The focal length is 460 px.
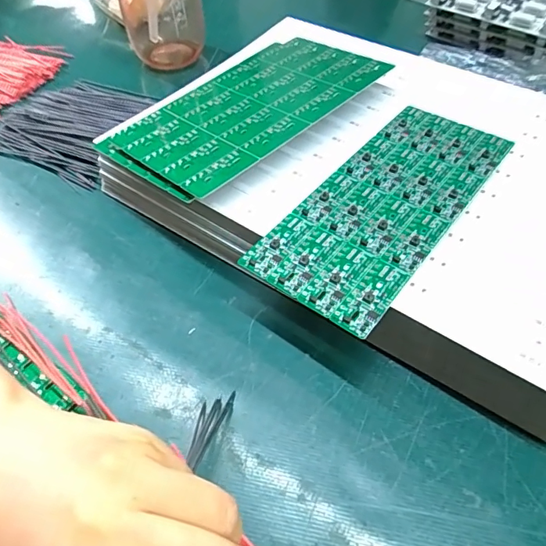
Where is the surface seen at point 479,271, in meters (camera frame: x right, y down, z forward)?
(0.111, -0.001, 0.248)

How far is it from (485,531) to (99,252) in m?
0.27

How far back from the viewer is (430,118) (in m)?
0.33

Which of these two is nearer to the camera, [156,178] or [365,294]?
[365,294]

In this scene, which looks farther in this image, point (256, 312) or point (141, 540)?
point (256, 312)

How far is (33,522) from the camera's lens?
140 mm

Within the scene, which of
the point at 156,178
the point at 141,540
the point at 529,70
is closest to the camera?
the point at 141,540

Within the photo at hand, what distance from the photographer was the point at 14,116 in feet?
1.32

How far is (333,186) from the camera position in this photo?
28.7cm

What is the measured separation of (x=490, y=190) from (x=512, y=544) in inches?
7.49

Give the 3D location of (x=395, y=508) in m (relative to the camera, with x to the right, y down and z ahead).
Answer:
(0.056, 0.107, 0.210)

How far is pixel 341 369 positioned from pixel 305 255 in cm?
6.5

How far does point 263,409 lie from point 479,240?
15.3cm

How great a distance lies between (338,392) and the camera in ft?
0.80

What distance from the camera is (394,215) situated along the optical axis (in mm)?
270

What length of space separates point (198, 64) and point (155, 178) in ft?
0.78

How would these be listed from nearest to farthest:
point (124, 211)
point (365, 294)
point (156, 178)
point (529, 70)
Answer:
point (365, 294)
point (156, 178)
point (124, 211)
point (529, 70)

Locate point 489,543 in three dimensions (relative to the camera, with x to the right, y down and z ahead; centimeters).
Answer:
(9.3, 11.6, 19.9)

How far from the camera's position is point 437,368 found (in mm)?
240

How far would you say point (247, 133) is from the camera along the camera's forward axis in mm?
302

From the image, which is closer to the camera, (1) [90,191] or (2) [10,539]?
(2) [10,539]

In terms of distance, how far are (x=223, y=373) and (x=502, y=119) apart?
0.839 ft

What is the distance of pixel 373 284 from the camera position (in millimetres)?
239
